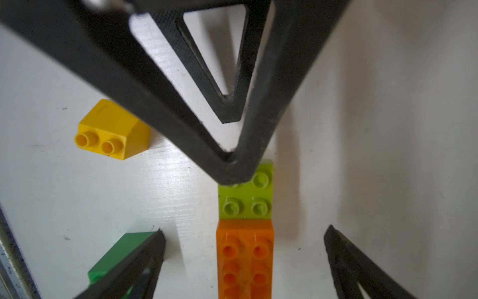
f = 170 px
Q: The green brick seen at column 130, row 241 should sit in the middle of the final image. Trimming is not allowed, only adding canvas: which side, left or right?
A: left
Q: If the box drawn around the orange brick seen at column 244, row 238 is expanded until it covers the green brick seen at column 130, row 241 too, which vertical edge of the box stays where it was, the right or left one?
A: right
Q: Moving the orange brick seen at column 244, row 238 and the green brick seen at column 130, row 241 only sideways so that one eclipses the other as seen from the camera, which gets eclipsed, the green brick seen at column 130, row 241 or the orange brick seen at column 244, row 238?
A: the green brick
